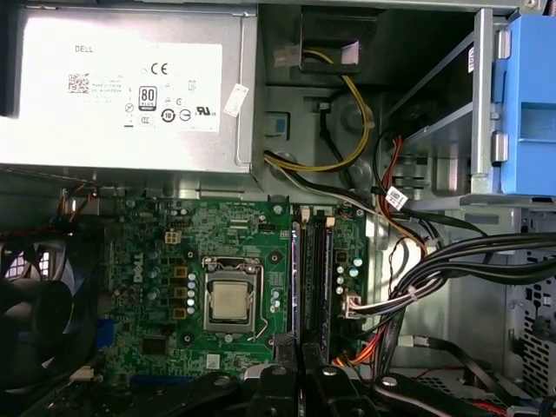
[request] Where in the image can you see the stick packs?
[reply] not in the image
[request] Point to a silver power supply.
[reply] (131, 87)
[request] What's the range from the camera to the CPU socket (cm)?
[reply] 30.0 centimeters
